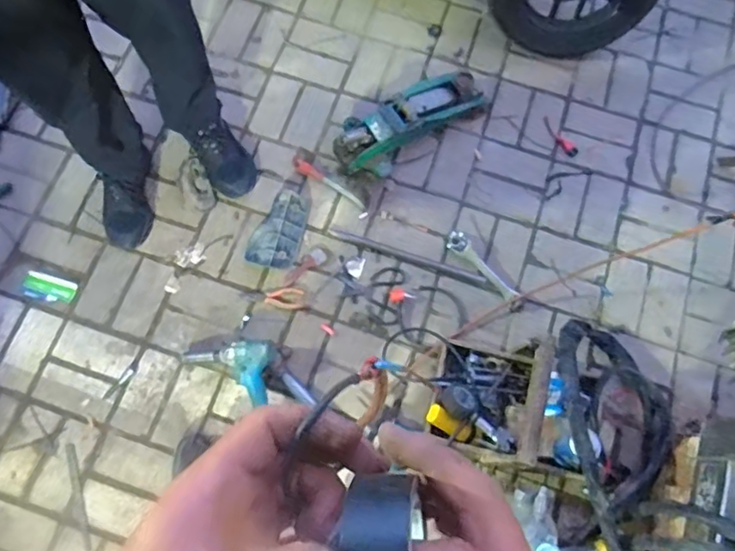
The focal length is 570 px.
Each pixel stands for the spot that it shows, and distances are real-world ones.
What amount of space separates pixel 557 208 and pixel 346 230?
52.6cm

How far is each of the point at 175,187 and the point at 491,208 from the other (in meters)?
0.775

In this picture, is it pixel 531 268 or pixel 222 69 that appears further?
pixel 222 69

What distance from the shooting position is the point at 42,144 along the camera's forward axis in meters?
1.434

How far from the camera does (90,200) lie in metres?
1.367

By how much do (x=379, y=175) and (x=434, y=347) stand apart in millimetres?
443

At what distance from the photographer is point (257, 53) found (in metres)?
1.531

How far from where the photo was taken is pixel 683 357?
1.297 m

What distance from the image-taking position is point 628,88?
59.26 inches

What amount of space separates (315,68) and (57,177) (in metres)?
0.710

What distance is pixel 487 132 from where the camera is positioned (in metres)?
1.458

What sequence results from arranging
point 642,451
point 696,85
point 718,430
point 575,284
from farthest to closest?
point 696,85 > point 575,284 > point 642,451 > point 718,430

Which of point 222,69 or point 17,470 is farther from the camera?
point 222,69

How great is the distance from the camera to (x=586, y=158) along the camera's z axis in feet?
4.751

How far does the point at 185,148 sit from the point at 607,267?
1079mm

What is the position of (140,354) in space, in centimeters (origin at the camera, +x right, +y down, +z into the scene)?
(-51.4, 18.0, 128.2)

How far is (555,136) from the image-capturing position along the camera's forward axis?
4.791 feet

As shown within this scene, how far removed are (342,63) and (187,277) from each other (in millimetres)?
692

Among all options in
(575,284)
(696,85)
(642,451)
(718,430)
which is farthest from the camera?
(696,85)

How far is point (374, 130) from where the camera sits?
132.8 cm

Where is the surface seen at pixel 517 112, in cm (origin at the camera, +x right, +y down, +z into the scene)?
(38.9, -42.5, 147.2)

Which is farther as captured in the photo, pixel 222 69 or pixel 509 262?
pixel 222 69

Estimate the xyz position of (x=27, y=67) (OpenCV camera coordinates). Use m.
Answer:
(-0.555, -0.340, 0.923)
